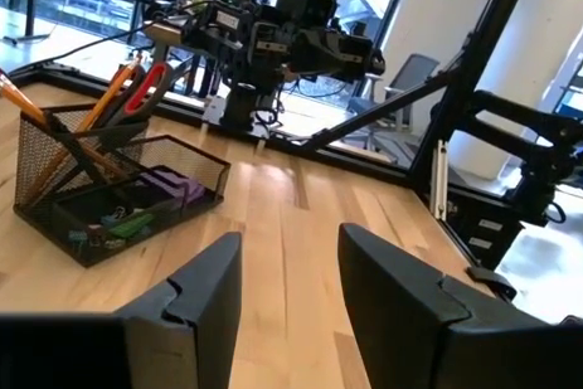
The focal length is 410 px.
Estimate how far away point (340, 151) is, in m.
0.778
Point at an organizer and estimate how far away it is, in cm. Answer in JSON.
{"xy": [126, 184], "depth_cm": 41.8}
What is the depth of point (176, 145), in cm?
53.3
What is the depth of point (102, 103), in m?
0.400
